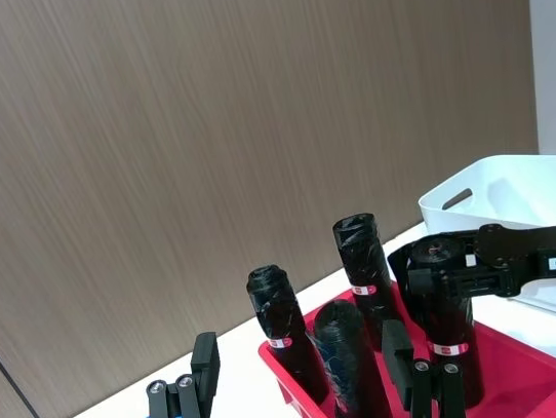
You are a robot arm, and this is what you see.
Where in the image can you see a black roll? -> (344, 361)
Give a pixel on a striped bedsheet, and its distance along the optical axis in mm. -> I can't see the striped bedsheet here.
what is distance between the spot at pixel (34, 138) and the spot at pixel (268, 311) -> 332 millimetres
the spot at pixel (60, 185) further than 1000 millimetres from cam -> no
